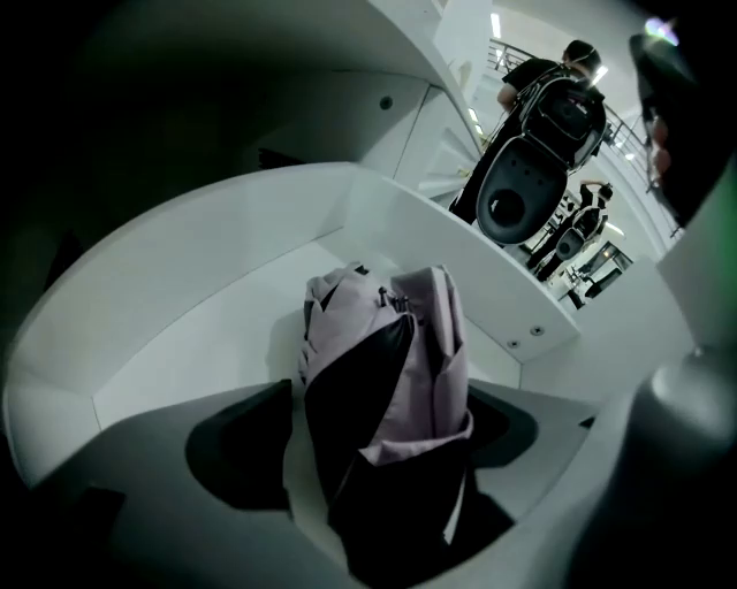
What is the direct line distance between pixel <417, 208> and the open white drawer at <206, 288> in meters? Roughly is fine. Answer: 0.19 metres
What is the direct line distance between pixel <221, 251> and pixel <251, 316> in meters? Roughly is fine. Answer: 0.05 metres
What is the direct line distance between pixel <264, 181> and pixel <333, 289> in meters? Roughly is fine. Answer: 0.09 metres
What is the direct line distance between pixel <210, 330> and pixel <405, 191> in meters? Roughly is fine. Answer: 0.20 metres
What's the distance to the open white drawer at <206, 288> from the camera position in meters? Roughly is fine. Answer: 0.10 metres
What's the range from the camera to pixel <405, 191> in meters? Roughly is fine. Answer: 0.15 metres
Which is nearer to the camera, would you say: pixel <333, 289> or pixel <417, 208>? Answer: pixel <333, 289>
For this image, is pixel <210, 330> less than 0.04 metres away from the camera? Answer: no
